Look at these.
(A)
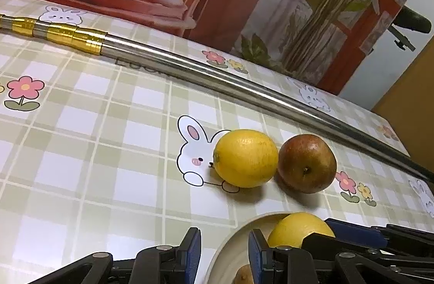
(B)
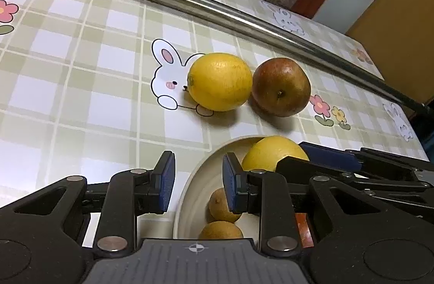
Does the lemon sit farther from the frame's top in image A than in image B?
yes
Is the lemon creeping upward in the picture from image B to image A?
no
